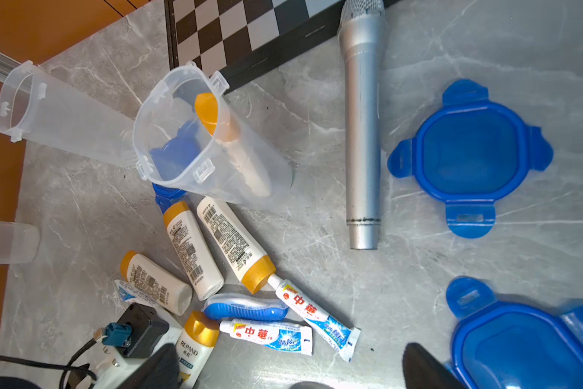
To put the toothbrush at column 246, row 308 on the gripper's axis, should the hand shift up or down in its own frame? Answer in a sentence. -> For pointing at the toothbrush at column 246, row 308, the required vertical shift in the gripper's own frame is down.
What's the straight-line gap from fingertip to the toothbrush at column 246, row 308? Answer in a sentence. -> Distance from the claw tips to the toothbrush at column 246, row 308 is estimated at 18.9 cm.
